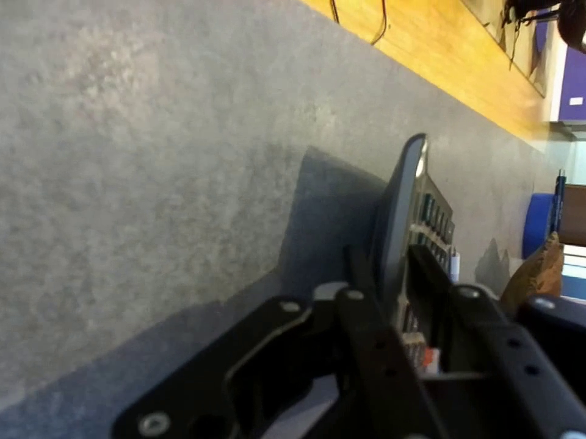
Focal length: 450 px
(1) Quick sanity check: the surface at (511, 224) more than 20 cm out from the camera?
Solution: yes
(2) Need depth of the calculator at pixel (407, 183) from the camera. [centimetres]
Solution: Roughly 16 cm from the viewpoint.
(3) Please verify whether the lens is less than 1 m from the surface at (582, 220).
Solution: no
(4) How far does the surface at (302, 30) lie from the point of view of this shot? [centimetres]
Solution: Estimated at 15 cm.
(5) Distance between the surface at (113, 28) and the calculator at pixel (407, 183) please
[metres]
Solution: They're about 0.11 m apart.
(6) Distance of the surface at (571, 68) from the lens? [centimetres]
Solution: I'd estimate 487 cm.
